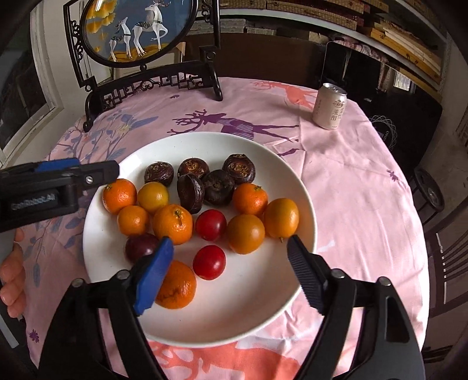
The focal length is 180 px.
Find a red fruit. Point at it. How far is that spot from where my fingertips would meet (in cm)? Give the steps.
Where the fingertips would meet: at (233, 240), depth ~ 12.9 cm
Red fruit: at (209, 262), depth ~ 14.1 cm
Ahead = object depth - fingertip depth = 14.1 - 12.9 = 1.2 cm
Right of the fingertips ~ -1.9 cm
Down from the fingertips ~ 2.3 cm
Distance = sqrt(ahead**2 + right**2 + down**2) = sqrt(1.2**2 + (-1.9)**2 + 2.3**2) = 3.2 cm
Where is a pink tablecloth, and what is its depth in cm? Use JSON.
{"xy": [351, 187], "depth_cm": 22.4}
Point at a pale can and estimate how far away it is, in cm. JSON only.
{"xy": [329, 105], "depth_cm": 28.4}
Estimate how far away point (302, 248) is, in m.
0.093
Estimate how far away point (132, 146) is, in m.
0.282
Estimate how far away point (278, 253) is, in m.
0.167
